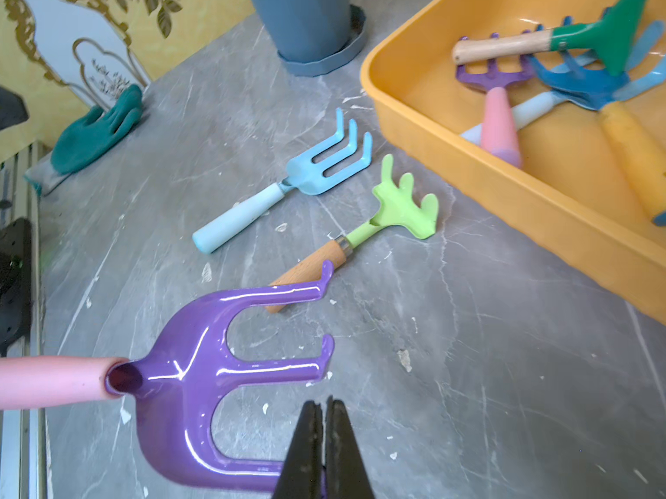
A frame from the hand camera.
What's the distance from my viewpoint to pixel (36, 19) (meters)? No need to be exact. Approximately 0.44 meters
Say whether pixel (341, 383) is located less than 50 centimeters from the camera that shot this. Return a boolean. True
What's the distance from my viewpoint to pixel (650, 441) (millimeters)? Approximately 178 millimeters
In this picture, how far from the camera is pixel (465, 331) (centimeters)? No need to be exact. Approximately 22 centimeters
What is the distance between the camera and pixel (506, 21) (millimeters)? Approximately 347 millimeters
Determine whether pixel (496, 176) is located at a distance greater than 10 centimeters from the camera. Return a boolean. True
